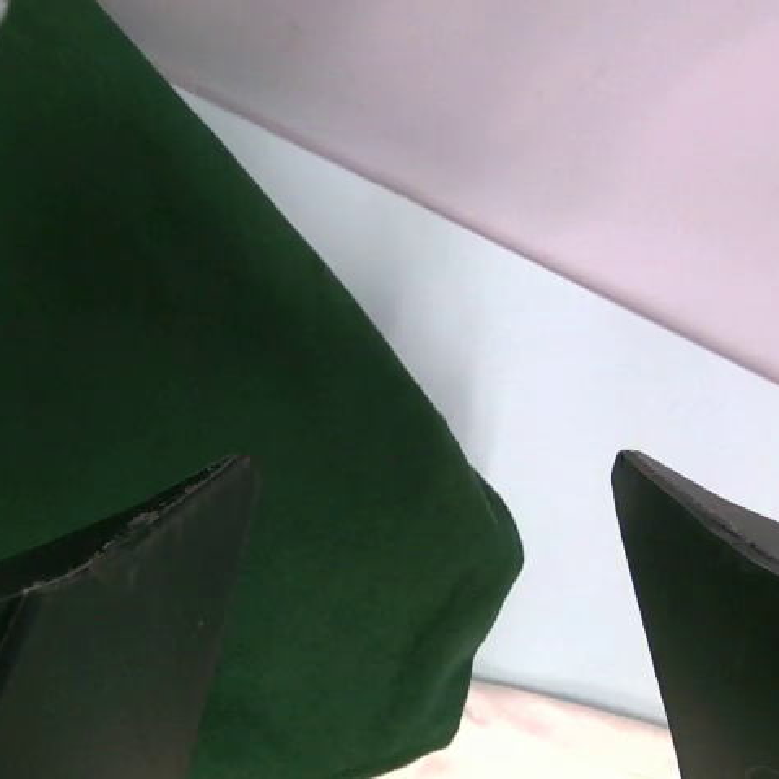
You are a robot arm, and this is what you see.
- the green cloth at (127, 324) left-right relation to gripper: left
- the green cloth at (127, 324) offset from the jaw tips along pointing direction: 43 millimeters
